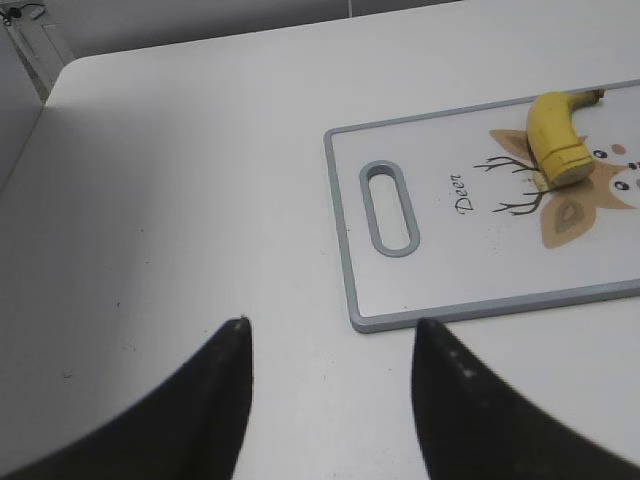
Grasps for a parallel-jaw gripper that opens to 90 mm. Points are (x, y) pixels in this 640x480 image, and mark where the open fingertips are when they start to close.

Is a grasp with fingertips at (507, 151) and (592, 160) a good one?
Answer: Yes

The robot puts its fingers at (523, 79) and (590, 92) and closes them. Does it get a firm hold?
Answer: No

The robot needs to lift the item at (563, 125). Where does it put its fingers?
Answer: [[502, 129], [585, 139]]

